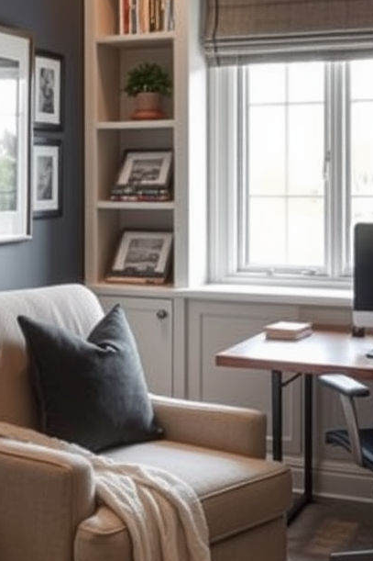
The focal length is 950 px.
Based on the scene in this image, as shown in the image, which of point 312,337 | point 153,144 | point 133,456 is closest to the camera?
point 133,456

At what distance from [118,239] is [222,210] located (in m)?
0.51

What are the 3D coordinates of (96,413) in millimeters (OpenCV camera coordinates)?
(-282, 413, 3000)

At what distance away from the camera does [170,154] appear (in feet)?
14.2

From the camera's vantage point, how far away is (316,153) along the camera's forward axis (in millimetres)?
4310

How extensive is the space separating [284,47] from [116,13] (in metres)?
0.82

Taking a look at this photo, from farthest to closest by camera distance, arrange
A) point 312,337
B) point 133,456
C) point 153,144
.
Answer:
point 153,144, point 312,337, point 133,456

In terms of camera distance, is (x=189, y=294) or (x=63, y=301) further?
(x=189, y=294)

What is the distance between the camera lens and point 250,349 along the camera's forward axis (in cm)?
347

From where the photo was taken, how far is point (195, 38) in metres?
4.22

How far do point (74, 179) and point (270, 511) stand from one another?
1897 millimetres

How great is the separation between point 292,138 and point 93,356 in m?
1.77

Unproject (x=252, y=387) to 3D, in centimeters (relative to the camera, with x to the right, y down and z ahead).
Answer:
(28, 45, 416)

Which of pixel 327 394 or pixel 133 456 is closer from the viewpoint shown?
pixel 133 456

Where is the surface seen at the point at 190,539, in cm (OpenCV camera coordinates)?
(1, 70, 265)

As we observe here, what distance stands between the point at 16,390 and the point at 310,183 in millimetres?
1875

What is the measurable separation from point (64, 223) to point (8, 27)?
0.94 meters

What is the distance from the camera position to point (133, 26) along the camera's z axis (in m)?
4.27

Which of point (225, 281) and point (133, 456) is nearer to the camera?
point (133, 456)

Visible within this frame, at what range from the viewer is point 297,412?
4135mm

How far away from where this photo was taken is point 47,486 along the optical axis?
8.27 ft

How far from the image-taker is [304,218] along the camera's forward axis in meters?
4.36

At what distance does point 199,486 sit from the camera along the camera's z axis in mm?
2764
